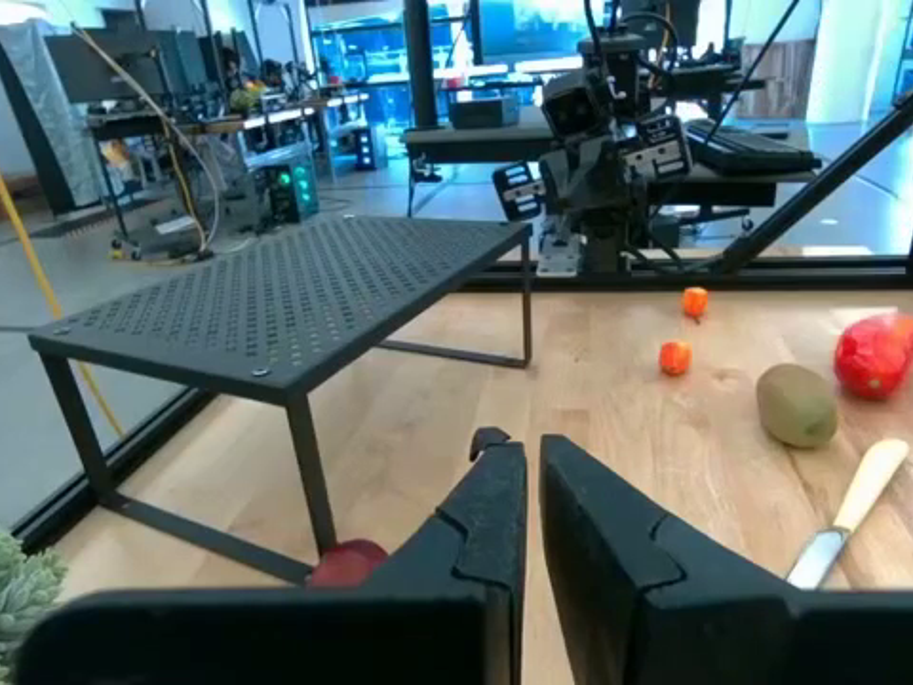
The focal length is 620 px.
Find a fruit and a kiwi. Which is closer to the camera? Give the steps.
Fruit: at (879, 345), depth ≈ 48.5 cm
Kiwi: at (796, 398), depth ≈ 43.8 cm
Compare the depths: 43.8 < 48.5
Closer: kiwi
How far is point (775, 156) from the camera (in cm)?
102.3
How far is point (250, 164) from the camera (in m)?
4.768
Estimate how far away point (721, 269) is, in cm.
74.9
